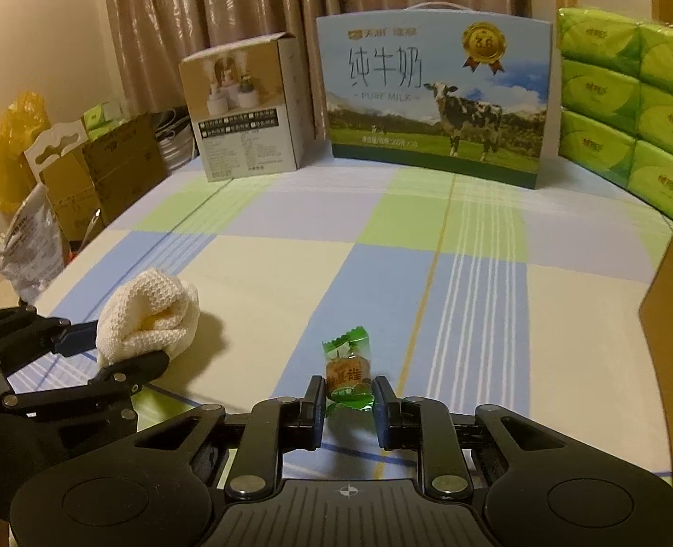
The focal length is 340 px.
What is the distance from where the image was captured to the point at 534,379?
176 millimetres

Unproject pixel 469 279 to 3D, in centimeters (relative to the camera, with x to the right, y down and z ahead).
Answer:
(10.1, 0.3, 25.1)

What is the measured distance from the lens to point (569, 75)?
1.159 ft

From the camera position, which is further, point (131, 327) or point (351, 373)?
point (131, 327)

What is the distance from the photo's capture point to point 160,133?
115.5 cm

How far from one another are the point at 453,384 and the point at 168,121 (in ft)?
4.793

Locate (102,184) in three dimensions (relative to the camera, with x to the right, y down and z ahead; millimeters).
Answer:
(-732, -296, 878)

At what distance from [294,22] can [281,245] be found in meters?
1.178

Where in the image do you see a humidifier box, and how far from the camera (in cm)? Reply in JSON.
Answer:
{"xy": [243, 107], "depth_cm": 39.3}

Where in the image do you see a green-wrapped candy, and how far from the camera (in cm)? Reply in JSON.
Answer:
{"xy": [349, 371], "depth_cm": 14.2}

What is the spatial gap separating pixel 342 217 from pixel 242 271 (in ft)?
0.370

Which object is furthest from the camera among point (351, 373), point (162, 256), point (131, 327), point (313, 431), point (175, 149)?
point (175, 149)

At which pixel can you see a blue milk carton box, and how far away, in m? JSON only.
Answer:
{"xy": [437, 98], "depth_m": 0.350}

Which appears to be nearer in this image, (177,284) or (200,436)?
(200,436)

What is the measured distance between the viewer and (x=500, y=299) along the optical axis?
0.229 meters

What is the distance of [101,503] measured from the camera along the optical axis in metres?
0.040

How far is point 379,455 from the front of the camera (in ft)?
0.516

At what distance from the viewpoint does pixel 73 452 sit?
89 millimetres

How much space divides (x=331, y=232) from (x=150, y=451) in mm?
274

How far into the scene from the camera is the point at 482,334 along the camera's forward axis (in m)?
0.208
